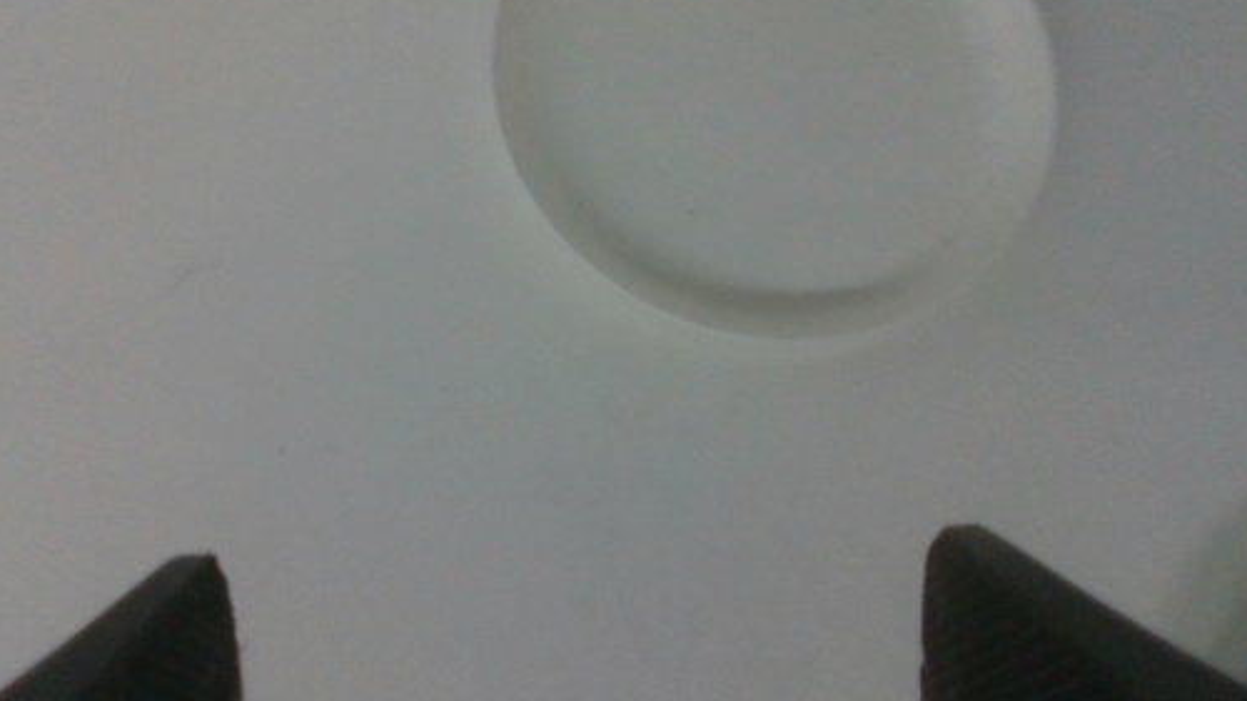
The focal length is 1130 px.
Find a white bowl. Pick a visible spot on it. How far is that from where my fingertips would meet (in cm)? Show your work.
Where the fingertips would meet: at (601, 609), depth: about 11.9 cm
White bowl: at (776, 106), depth: about 37.4 cm
Ahead = object depth - fingertip depth = 37.4 - 11.9 = 25.5 cm
Right of the fingertips: about 6.6 cm
Down from the fingertips: about -10.5 cm
Distance = sqrt(ahead^2 + right^2 + down^2) = sqrt(25.5^2 + 6.6^2 + (-10.5)^2) = 28.4 cm
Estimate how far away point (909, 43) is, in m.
0.38
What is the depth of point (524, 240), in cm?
36.4
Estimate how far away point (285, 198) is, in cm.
36.4
